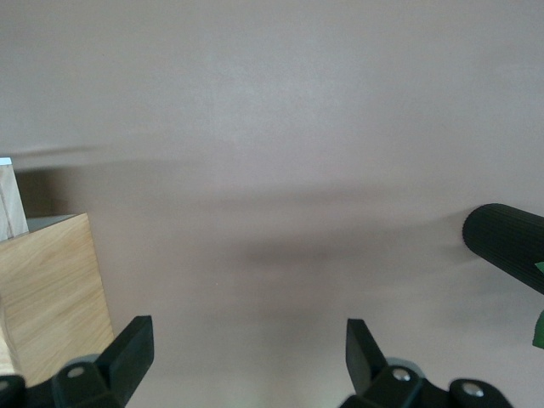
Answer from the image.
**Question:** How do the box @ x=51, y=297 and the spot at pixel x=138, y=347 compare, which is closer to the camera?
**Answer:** The spot at pixel x=138, y=347.

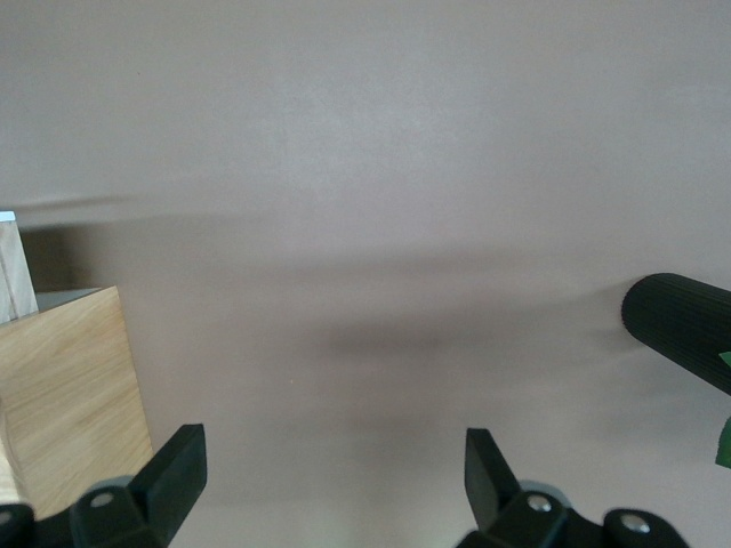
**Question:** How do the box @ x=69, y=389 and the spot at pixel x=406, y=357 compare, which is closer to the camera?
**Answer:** The box @ x=69, y=389.

